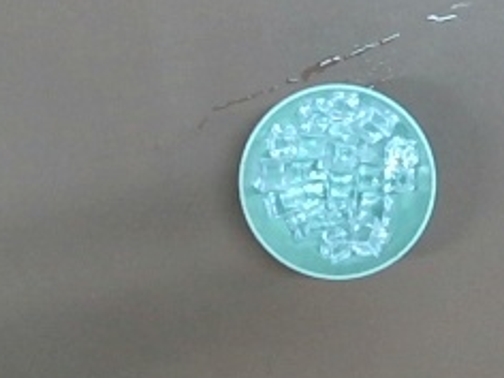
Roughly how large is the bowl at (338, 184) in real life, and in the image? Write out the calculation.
Real span ≈ 13.7 cm
Edge pixels: (238, 182), (436, 182)
Span in the image = 436 - 238 = 198 px
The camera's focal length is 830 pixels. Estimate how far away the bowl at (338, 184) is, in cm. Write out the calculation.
Depth = focal length × real span / span in the image = 830 × 13.7 / 198 = 57.4 cm
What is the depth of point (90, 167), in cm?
61.9
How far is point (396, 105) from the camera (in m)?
0.567
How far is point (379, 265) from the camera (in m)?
0.574
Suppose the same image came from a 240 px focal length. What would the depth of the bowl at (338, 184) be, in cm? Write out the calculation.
Depth = focal length × real span / span in the image = 240 × 13.7 / 198 = 16.6 cm
